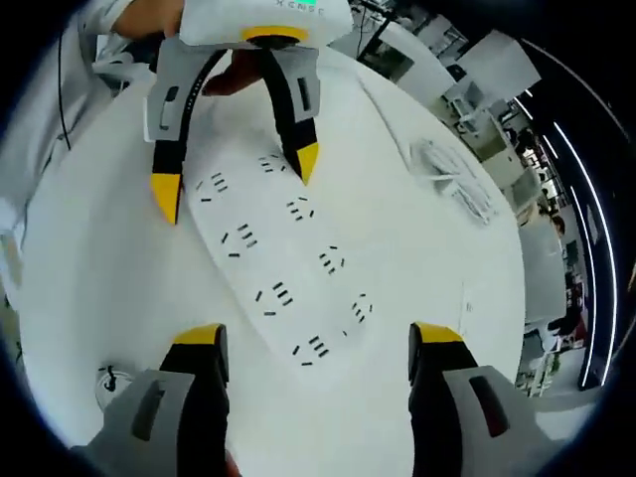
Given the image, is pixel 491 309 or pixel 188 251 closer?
pixel 188 251

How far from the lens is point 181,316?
124mm

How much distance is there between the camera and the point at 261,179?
15.1 cm

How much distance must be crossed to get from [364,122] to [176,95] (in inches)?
10.42

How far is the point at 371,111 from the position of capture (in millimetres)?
296

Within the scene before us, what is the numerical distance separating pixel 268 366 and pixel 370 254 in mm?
141

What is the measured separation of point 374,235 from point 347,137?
0.132 metres

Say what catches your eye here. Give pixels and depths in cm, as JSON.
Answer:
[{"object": "strip", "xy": [278, 286], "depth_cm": 13.8}]

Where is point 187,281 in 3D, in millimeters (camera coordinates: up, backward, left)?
(-33, -134, 97)

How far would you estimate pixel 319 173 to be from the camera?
21.1cm

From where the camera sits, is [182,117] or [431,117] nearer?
[182,117]

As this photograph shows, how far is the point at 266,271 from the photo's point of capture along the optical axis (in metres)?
0.137

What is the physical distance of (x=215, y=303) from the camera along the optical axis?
0.138m

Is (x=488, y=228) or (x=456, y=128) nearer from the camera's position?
(x=488, y=228)

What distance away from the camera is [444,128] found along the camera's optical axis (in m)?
0.442

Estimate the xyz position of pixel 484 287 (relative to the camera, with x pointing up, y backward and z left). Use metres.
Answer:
(-0.097, -0.303, -0.324)

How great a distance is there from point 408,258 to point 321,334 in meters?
0.143

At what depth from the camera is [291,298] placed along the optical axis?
139 mm
